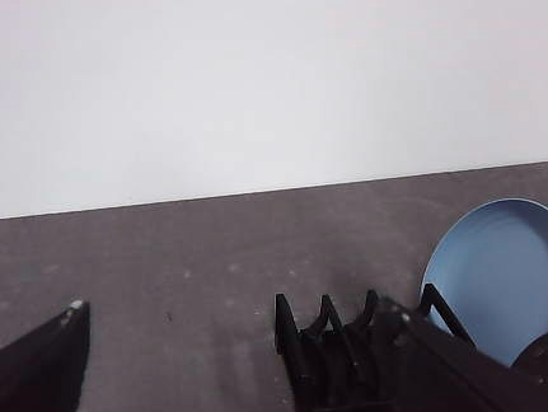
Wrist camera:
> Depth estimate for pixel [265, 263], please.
About 0.804 meters
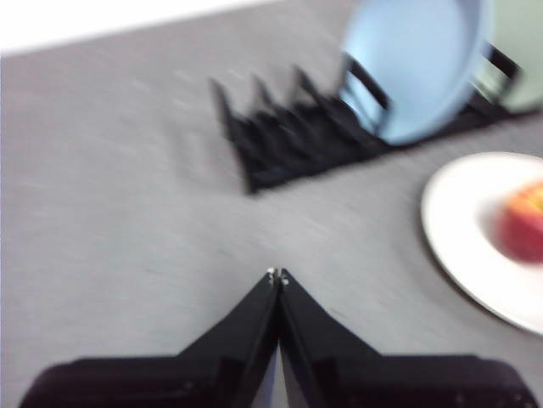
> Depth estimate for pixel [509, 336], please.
About 0.334 meters
